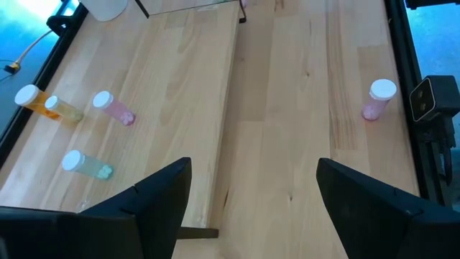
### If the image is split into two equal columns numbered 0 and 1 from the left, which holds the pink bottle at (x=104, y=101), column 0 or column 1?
Column 0.

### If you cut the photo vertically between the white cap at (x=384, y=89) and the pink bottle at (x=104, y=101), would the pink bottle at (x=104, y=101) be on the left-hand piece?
Yes.

